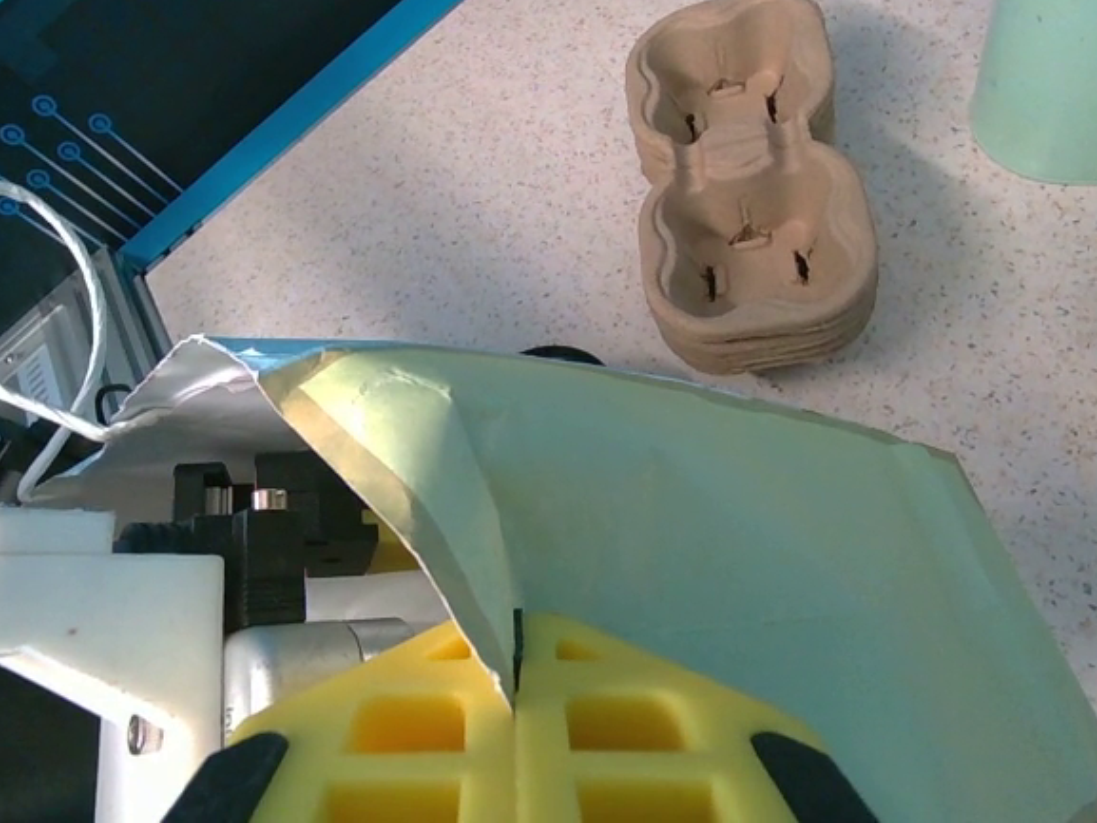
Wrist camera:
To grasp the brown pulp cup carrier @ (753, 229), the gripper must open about 0.098 metres.
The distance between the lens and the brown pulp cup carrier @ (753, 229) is 0.395 metres.
